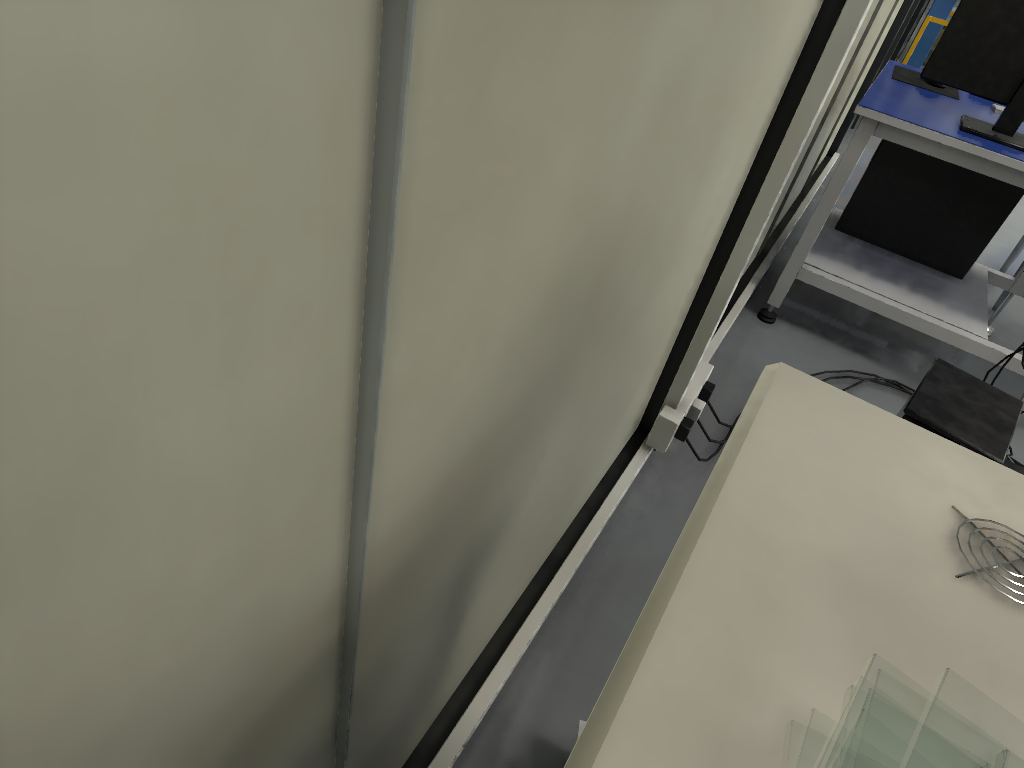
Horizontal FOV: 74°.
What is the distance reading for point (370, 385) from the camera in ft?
1.044

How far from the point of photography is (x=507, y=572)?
94.4 centimetres

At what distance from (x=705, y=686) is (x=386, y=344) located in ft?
0.796

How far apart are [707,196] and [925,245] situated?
5.423 ft

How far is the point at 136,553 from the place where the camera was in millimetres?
240

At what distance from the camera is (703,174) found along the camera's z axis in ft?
2.712

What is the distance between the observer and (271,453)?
0.285 m

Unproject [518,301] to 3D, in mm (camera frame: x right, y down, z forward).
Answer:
(4, -56, 462)

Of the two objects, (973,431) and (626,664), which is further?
(973,431)

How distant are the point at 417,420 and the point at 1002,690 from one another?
1.221ft

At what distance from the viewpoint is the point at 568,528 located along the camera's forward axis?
4.297 feet

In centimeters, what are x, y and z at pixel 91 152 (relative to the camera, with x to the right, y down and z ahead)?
(-9.8, -5.4, 15.9)

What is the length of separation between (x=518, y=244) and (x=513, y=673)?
0.915 metres

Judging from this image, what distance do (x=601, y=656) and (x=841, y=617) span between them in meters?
0.848

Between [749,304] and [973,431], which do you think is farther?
[749,304]

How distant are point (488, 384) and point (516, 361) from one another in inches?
1.67

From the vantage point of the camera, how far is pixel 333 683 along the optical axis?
0.502 m

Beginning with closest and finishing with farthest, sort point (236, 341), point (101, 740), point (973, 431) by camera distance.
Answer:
point (236, 341), point (101, 740), point (973, 431)

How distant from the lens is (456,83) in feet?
0.904

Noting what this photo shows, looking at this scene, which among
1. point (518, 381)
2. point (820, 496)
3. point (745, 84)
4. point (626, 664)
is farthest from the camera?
point (745, 84)

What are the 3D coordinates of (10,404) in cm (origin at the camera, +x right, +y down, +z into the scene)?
(-12.6, 0.5, 17.1)

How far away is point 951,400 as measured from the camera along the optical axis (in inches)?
62.54
